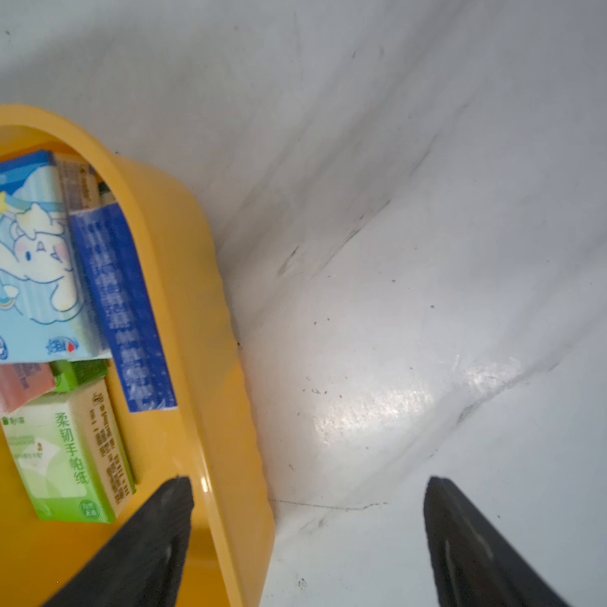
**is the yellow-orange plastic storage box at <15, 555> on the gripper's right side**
No

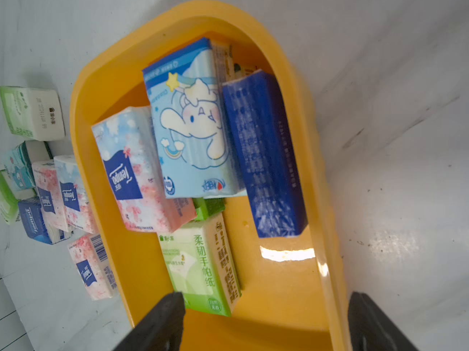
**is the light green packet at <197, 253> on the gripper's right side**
No

